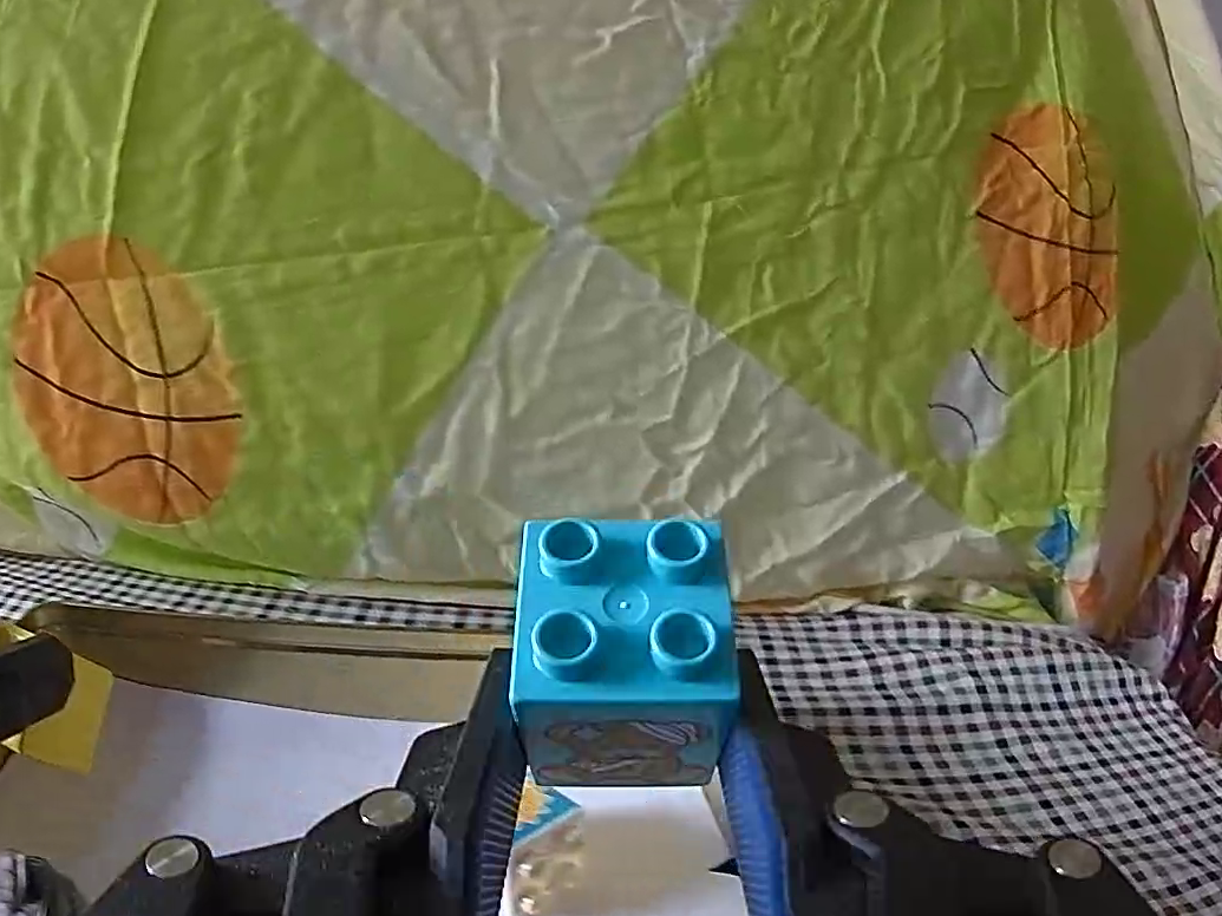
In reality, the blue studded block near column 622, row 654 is 3.1 cm wide.
